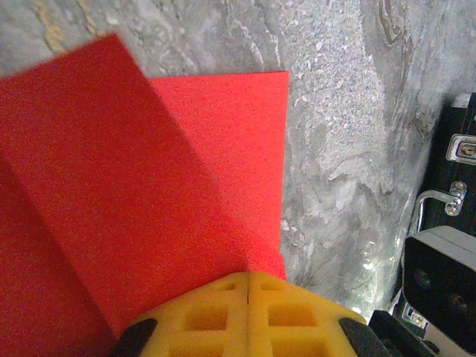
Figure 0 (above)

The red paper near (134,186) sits 5.4 centimeters from the camera.
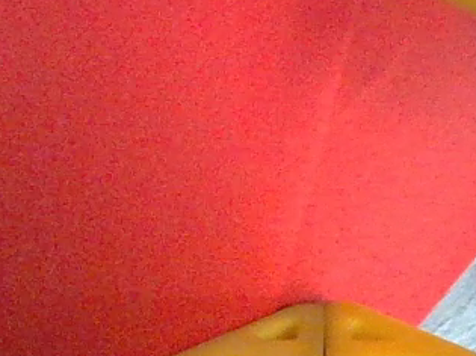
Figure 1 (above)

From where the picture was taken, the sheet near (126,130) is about 6.6 centimeters away.
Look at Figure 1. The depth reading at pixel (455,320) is 12.4 centimeters.
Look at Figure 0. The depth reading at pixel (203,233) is 7.1 centimeters.
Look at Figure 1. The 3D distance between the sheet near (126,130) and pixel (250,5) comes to 2.0 centimeters.
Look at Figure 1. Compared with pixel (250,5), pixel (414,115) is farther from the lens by 2.5 centimeters.
